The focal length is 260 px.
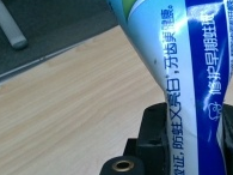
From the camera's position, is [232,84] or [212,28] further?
[232,84]

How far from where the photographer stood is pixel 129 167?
7.1cm

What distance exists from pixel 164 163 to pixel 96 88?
0.949ft

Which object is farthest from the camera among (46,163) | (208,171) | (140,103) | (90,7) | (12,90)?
(90,7)

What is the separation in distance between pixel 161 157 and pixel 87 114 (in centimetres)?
26.8

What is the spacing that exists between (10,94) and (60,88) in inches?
2.54

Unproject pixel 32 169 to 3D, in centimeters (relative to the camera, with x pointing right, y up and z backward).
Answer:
(-9.2, -9.2, -30.5)

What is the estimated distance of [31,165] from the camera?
308mm

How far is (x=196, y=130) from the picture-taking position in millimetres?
78

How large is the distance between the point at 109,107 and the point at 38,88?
0.101 metres

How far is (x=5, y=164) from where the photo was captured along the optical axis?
31.4cm

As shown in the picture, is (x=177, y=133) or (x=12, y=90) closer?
(x=177, y=133)

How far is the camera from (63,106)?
0.351m

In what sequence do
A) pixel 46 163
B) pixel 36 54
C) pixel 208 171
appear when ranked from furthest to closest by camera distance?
pixel 36 54 → pixel 46 163 → pixel 208 171

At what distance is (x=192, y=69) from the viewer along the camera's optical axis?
0.079m

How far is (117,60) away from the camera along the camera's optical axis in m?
0.388

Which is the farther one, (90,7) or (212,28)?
(90,7)

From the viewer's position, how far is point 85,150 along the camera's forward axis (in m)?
0.311

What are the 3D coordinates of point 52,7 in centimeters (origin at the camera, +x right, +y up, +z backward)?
(-32.4, 41.1, -148.3)

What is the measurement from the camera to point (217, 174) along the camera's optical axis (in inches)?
2.97

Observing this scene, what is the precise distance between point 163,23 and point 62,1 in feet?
4.982

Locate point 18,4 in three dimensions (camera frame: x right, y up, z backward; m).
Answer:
(-0.498, 0.429, -1.519)

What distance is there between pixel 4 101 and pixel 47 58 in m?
0.931
